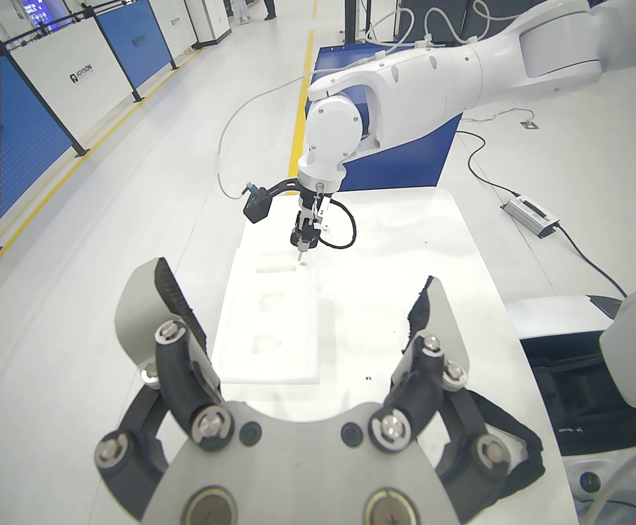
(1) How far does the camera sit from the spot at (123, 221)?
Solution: 5.7 feet
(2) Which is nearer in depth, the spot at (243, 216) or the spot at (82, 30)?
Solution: the spot at (243, 216)
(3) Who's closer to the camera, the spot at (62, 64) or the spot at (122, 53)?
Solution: the spot at (62, 64)
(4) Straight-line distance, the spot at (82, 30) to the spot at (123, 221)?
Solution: 9.2 feet
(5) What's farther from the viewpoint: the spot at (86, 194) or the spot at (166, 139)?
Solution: the spot at (166, 139)
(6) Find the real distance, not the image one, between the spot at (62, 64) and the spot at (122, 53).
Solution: 3.5 feet
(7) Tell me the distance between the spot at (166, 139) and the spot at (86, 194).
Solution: 3.1 feet
